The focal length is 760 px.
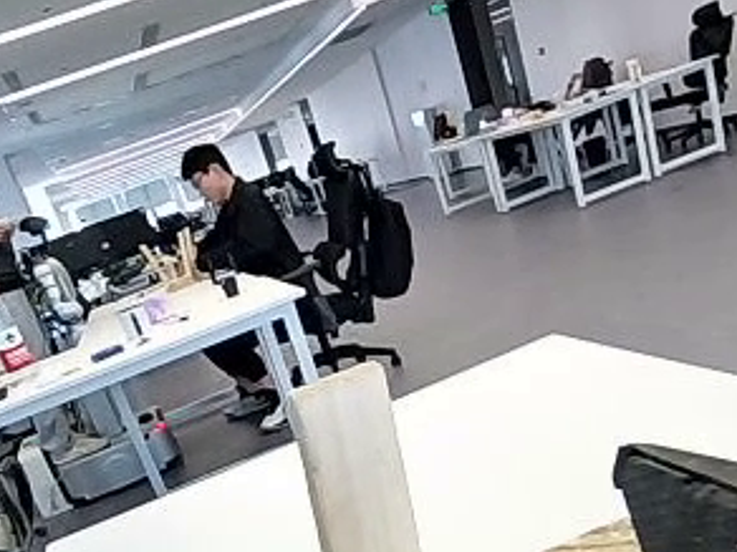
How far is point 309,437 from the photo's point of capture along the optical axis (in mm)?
260

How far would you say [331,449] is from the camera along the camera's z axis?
26.1 cm

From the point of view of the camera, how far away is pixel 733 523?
0.078 meters

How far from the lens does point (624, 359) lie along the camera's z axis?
0.853 meters

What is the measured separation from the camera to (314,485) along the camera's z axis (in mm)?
260

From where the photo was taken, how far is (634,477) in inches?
3.83

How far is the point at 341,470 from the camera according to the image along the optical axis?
0.857ft

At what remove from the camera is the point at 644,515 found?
9.5cm

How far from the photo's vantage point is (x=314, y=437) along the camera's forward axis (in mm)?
261
